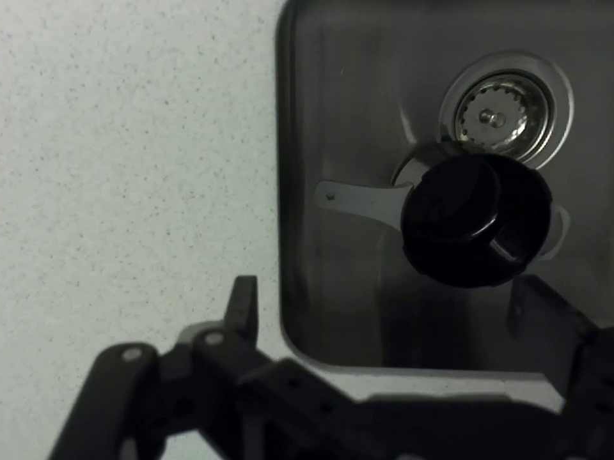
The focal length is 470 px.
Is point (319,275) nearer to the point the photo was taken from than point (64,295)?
nope

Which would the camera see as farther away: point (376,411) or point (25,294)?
point (25,294)

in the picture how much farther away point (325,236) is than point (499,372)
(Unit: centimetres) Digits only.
6.0

